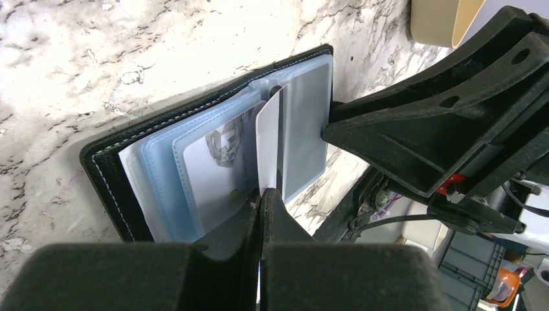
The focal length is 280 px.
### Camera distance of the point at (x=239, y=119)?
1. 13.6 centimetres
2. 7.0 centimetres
1.

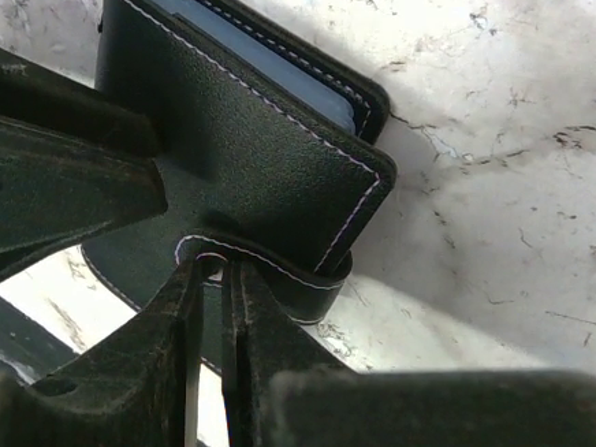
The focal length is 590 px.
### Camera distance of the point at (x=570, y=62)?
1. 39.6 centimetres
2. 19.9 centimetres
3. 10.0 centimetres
3.

